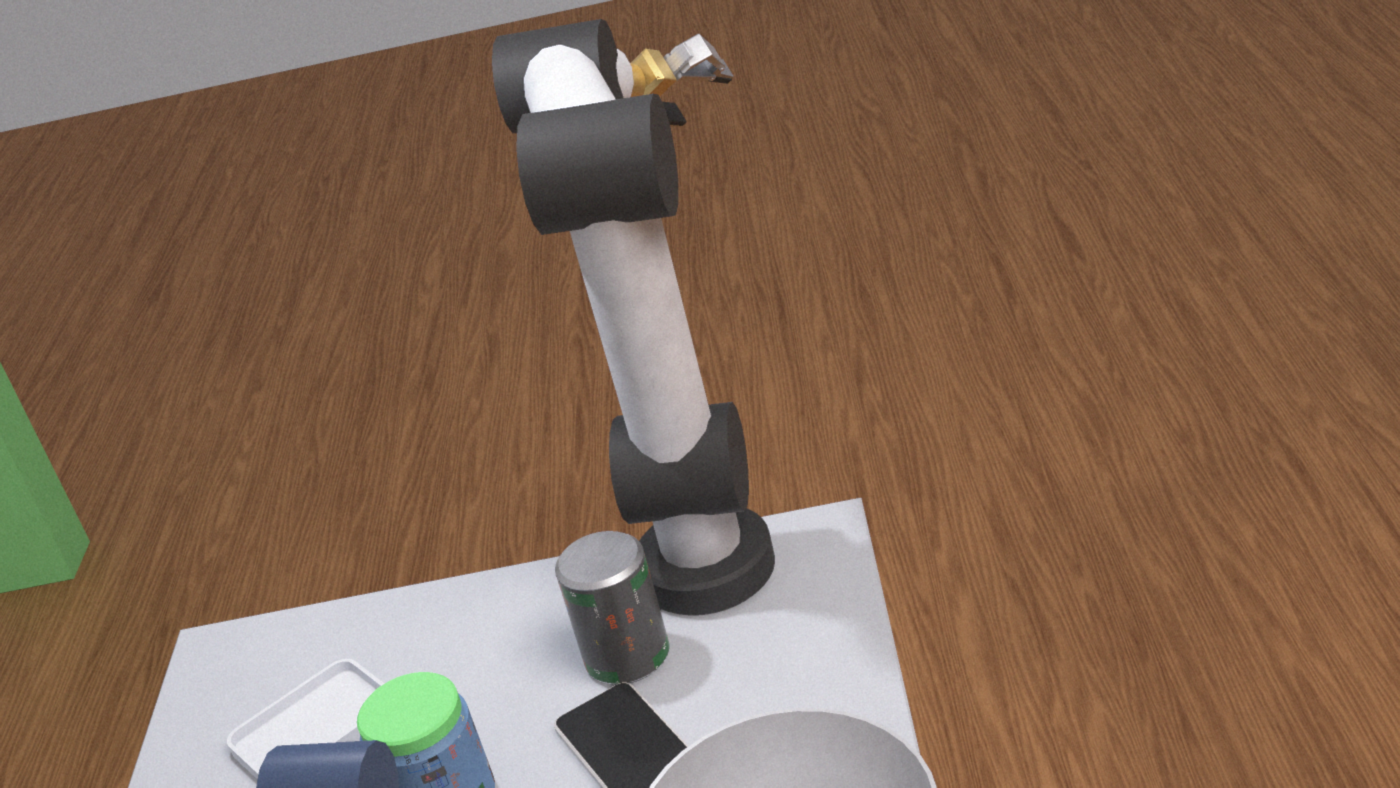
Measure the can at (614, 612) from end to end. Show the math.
Real size: about 12.6 cm
Edges: (590, 534), (636, 680)
Size in pixels = sqrt((636 - 590)^2 + (680 - 534)^2) = 153 px
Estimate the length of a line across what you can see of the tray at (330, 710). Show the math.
Real size: about 13.1 cm
Edges: (246, 767), (378, 679)
Size in pixels = sqrt((378 - 246)^2 + (767 - 679)^2) = 159 px
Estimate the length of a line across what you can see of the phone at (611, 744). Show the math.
Real size: about 7.4 cm
Edges: (586, 768), (652, 707)
Size in pixels = sqrt((652 - 586)^2 + (768 - 707)^2) = 90 px
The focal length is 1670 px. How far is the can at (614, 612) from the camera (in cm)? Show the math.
Distance = focal length * real size / size in pixels = 1670 * 12.6 / 153 = 137.5 cm
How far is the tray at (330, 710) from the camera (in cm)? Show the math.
Distance = focal length * real size / size in pixels = 1670 * 13.1 / 159 = 137.6 cm
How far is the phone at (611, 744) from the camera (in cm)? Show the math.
Distance = focal length * real size / size in pixels = 1670 * 7.4 / 90 = 137.3 cm
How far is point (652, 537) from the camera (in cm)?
148.9
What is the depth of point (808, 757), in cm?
117.2
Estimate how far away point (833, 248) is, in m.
3.715
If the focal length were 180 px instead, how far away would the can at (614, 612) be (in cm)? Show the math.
Distance = focal length * real size / size in pixels = 180 * 12.6 / 153 = 14.8 cm
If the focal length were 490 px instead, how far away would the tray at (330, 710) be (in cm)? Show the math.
Distance = focal length * real size / size in pixels = 490 * 13.1 / 159 = 40.4 cm
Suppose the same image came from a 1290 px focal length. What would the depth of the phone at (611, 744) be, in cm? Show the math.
Distance = focal length * real size / size in pixels = 1290 * 7.4 / 90 = 106.1 cm
